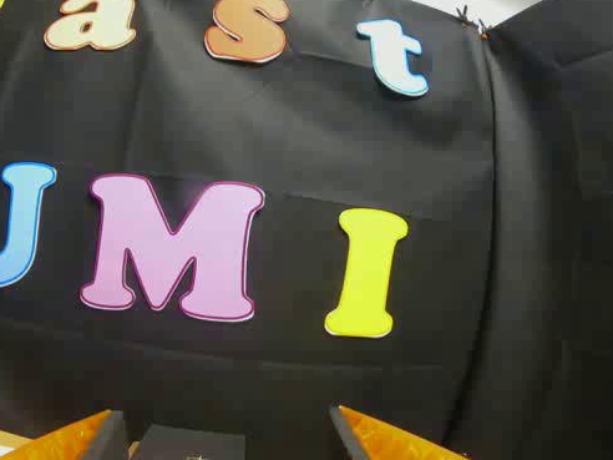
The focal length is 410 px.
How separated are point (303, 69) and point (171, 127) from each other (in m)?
0.333

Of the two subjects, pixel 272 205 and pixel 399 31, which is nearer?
pixel 272 205

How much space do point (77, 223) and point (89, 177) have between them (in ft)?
0.361

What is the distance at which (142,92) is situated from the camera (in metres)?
0.762

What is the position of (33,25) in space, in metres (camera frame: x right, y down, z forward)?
(-0.626, -0.590, 0.706)

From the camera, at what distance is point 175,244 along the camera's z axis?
758mm

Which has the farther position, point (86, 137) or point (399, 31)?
point (399, 31)

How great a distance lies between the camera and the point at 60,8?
2.384 feet

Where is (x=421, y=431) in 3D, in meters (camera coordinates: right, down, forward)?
(0.302, 0.547, 0.853)

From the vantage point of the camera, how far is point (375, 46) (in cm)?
91.0

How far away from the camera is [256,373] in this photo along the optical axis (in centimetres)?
76.9

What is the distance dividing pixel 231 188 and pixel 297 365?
0.431 meters

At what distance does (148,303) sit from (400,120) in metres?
0.714

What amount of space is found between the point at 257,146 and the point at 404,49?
0.501 m

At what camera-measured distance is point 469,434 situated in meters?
0.835

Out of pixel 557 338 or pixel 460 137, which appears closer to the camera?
pixel 557 338

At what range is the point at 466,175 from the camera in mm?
938

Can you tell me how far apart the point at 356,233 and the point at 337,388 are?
1.234ft

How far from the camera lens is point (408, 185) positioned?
89.4 cm

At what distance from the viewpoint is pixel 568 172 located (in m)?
0.800

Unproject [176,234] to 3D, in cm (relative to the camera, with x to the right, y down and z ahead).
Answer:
(-25.0, 1.0, 76.0)
